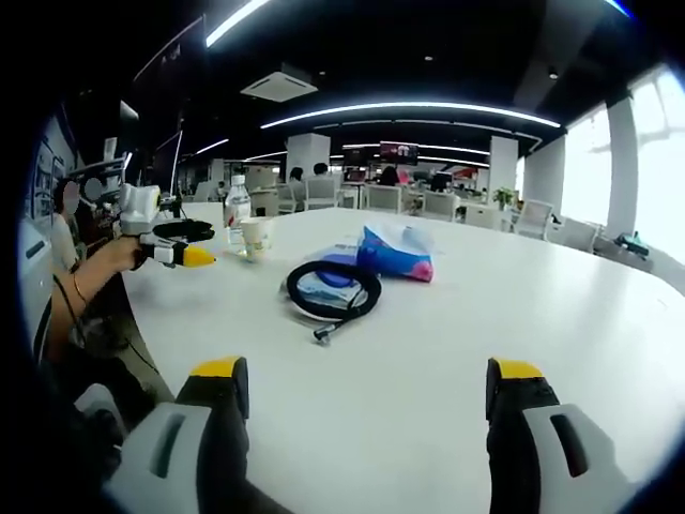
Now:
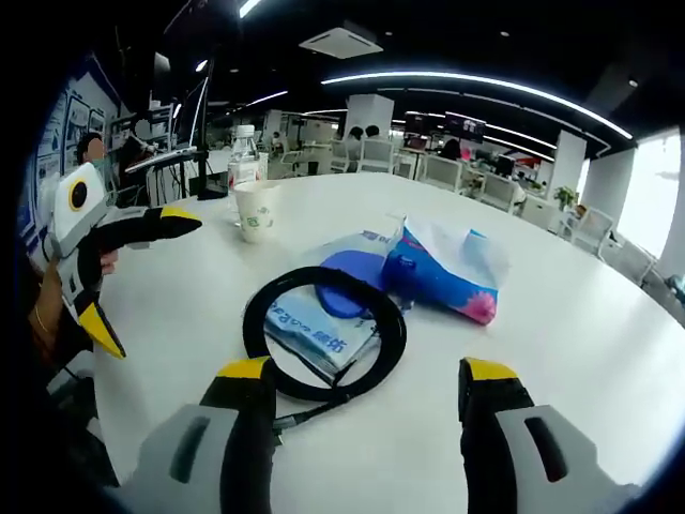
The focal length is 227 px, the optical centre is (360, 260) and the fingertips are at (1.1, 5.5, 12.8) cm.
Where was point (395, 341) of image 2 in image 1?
[374, 290]
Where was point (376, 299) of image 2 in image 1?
[358, 272]
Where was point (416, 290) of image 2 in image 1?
[380, 267]
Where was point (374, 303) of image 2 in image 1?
[357, 275]
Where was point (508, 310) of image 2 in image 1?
[446, 273]
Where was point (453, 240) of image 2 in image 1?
[396, 231]
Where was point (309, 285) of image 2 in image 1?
[313, 272]
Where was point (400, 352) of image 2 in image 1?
[378, 296]
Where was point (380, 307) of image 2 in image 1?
[362, 275]
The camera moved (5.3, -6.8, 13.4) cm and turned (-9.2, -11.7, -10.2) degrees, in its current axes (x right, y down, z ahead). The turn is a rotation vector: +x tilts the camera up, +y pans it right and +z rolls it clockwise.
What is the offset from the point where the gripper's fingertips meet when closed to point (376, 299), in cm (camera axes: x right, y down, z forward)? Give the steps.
Match in image 1: (358, 272)
Lens distortion: small
With the camera's turn undone = (358, 272) rotated by (9.2, 11.7, 10.2) degrees = (406, 239)
Disparity in y = 239 - 299 = -60 px
Pixels from centre = 239 - 260 = -21 px
Depth = (focal length × move down - pixels from centre × move ahead) / disparity = (227 × (-6.8) - (-21) × 13.4) / (-60) = (-1543.6 - (-281.4)) / (-60) = -1262.2 / (-60) = 21.0 cm
Right of the camera = (x - centre x) × depth / focal length = (376 - 360) × 21.0 / 227 = 1.5 cm
Down from the camera = (y - centre y) × depth / focal length = (299 - 260) × 21.0 / 227 = 3.6 cm
From the fingertips = (right, down, depth) - fingertips = (1.5, 3.6, 21.0) - (1.1, 5.5, 12.8) = (0.4, -1.9, 8.2) cm
Is that point where the fingertips would close? no
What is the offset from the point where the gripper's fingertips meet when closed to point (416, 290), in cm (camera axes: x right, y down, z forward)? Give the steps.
Match in image 1: (380, 267)
Lens distortion: small
With the camera's turn undone = (380, 267) rotated by (9.2, 11.7, 10.2) degrees = (430, 238)
Disparity in y = 238 - 290 = -52 px
Pixels from centre = 238 - 260 = -22 px
Depth = (focal length × move down - pixels from centre × move ahead) / disparity = (227 × (-6.8) - (-22) × 13.4) / (-52) = (-1543.6 - (-294.8)) / (-52) = -1248.8 / (-52) = 24.0 cm
Right of the camera ≈ 6.2 cm
Down from the camera ≈ 3.2 cm
From the fingertips = (right, down, depth) - fingertips = (6.2, 3.2, 24.0) - (1.1, 5.5, 12.8) = (5.1, -2.3, 11.2) cm
Is that point where the fingertips would close? no
